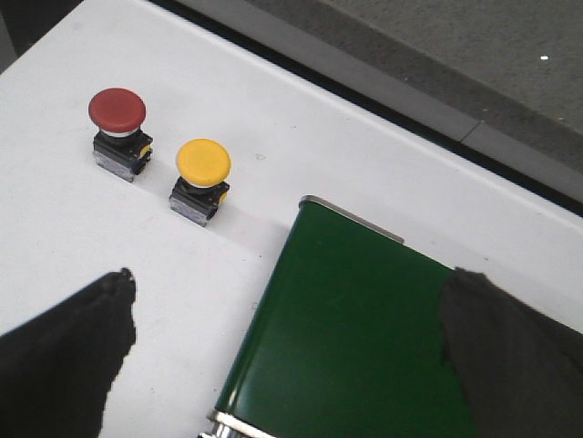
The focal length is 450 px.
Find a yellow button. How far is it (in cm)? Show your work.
Position in the image: (203, 161)
Edges: (177, 162), (230, 162)
Size in the image = 230 − 177 = 53 px
Physical size ≈ 3.6 cm
Depth = focal length × physical size / size in the image = 450 × 3.6 / 53 = 30.6 cm
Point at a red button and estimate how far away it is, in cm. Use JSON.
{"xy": [116, 109], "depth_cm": 31.8}
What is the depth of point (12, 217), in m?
0.337
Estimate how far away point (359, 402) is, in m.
0.274
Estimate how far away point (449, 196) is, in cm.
45.3
